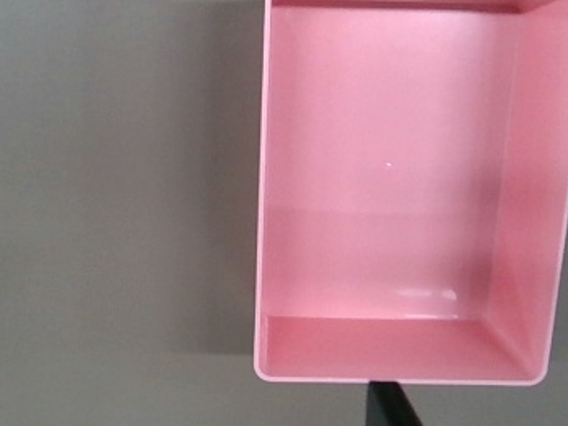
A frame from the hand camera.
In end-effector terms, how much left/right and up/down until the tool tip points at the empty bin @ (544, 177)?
Right: 27.1 centimeters, then up: 0.6 centimeters

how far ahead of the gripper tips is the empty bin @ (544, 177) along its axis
35.0 centimeters

